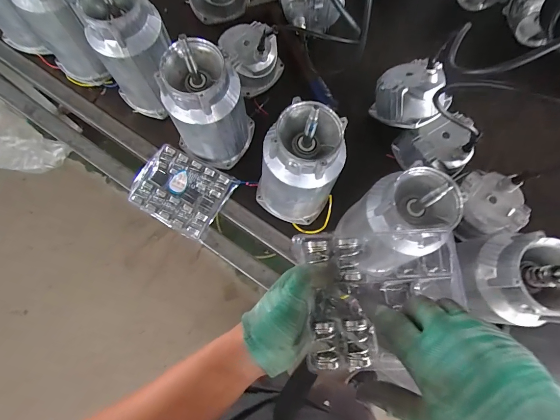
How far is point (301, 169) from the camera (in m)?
0.442
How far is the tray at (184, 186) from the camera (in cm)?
58.9
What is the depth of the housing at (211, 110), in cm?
51.8
